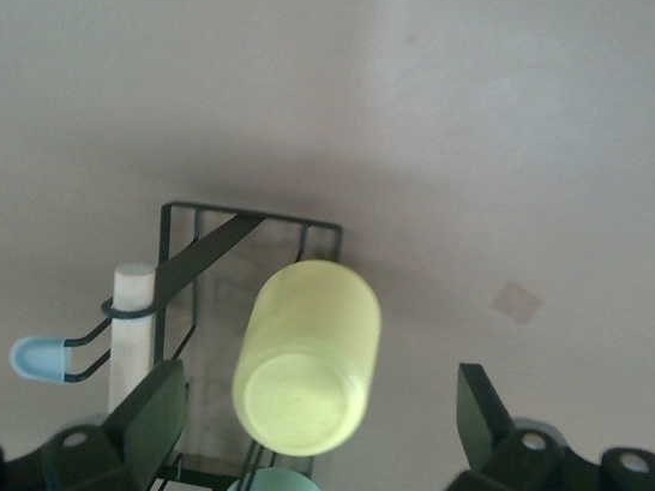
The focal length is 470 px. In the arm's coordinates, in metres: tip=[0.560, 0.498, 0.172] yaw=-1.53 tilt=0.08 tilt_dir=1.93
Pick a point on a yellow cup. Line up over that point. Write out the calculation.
Yellow cup: pixel (310, 357)
Where the gripper would land: (337, 333)
Error right in the image ≈ -0.010 m
Error up in the image ≈ -0.004 m
Image right, in the arm's axes = (cos(yaw), sin(yaw)) = (cos(-1.53), sin(-1.53)) = (0.041, -0.999)
Image up, in the arm's axes = (-sin(yaw), cos(yaw)) = (0.999, 0.041)
Move = error right × image right + error up × image up = -0.010 × (0.041, -0.999) + (-0.004) × (0.999, 0.041) = (-0.004, 0.010) m
New position = tip + move = (0.560, 0.498) + (-0.004, 0.010) = (0.556, 0.508) m
Distance to move = √((-0.004)² + 0.010²) = 0.011 m
Lined up before moving (within 0.02 m)? 0.011 < 0.02, so yes
